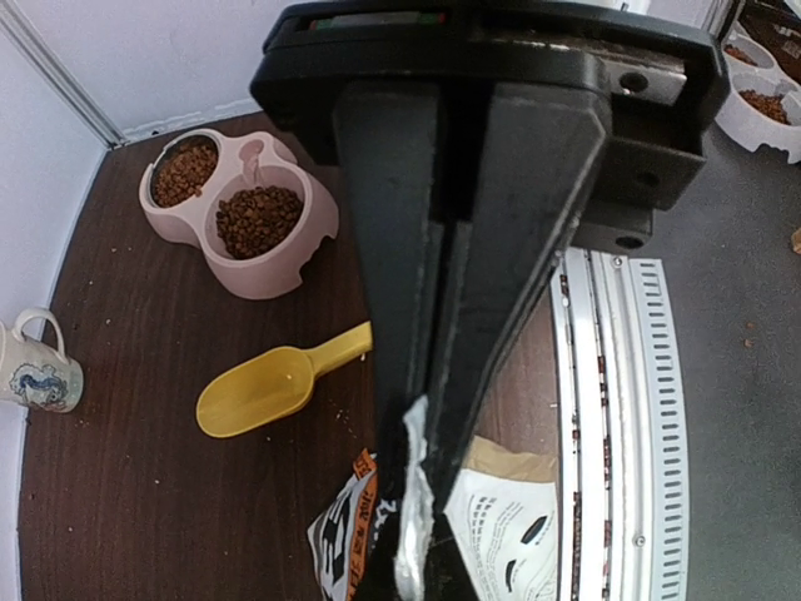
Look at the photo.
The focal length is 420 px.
Left/right offset of the yellow scoop near x=270, y=387 with respect to the end effector?
A. 13.2 centimeters left B. 13.2 centimeters right
-> A
Moving forward 32 centimeters along where it's aimed, does the hand stay short of the yellow scoop near x=270, y=387?
A. No B. Yes
-> A
